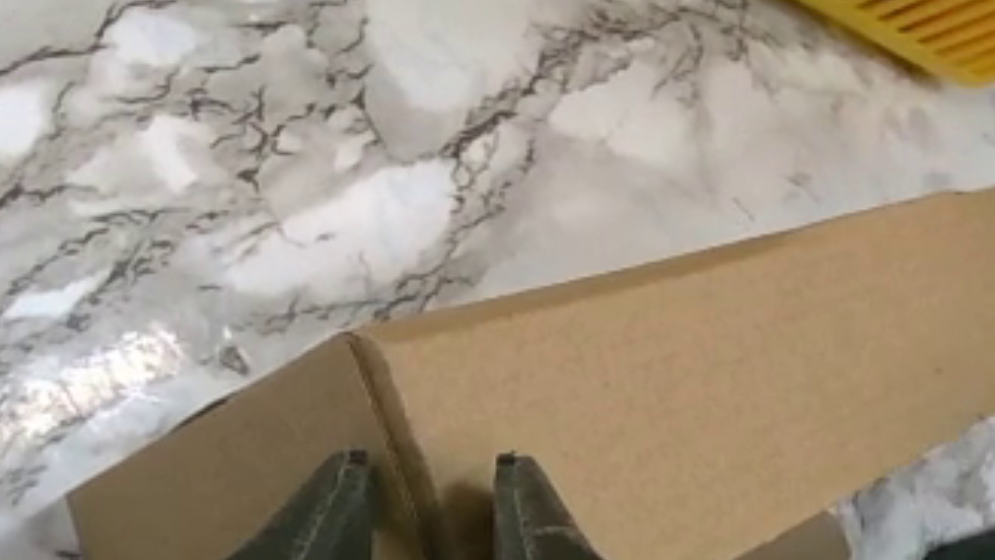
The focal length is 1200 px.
The sideways correction needed to align the end effector with the cardboard located at 719,394 is 44 millimeters right.
